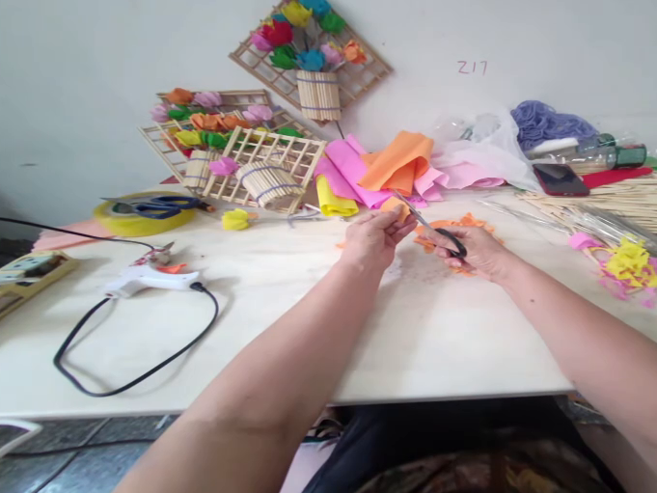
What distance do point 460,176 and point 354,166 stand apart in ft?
0.711

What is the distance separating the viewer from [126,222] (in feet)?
2.024

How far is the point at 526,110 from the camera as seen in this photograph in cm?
53.0

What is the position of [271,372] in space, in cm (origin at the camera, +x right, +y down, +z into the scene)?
(-3.7, 12.3, 25.2)

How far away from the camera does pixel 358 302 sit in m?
0.316

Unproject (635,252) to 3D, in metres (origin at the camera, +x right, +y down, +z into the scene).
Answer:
(0.349, 0.012, 0.264)

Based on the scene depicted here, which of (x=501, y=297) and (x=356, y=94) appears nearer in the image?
(x=501, y=297)

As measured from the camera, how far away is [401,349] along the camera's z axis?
11.62 inches

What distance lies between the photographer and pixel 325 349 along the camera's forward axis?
274 mm

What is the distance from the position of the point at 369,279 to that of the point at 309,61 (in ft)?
1.831

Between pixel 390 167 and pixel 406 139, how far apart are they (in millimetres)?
135

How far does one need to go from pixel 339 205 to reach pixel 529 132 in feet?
1.544

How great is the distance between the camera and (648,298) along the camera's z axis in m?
0.255

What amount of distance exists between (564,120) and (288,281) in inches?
27.15

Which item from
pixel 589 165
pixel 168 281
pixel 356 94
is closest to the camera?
pixel 168 281

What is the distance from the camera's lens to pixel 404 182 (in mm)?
551

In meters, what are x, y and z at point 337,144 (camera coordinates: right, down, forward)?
(0.025, -0.301, 0.681)

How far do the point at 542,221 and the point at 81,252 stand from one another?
28.53 inches

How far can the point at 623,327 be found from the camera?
7.30 inches

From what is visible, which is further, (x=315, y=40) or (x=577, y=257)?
(x=315, y=40)

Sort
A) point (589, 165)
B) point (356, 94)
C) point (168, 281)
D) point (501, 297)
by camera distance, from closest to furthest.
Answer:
1. point (501, 297)
2. point (168, 281)
3. point (589, 165)
4. point (356, 94)

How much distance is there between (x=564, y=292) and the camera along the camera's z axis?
234 mm
